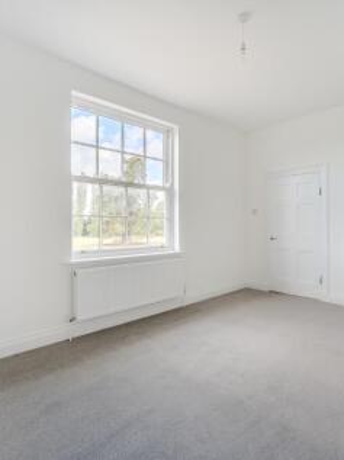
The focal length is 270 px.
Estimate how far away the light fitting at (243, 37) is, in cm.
213.5
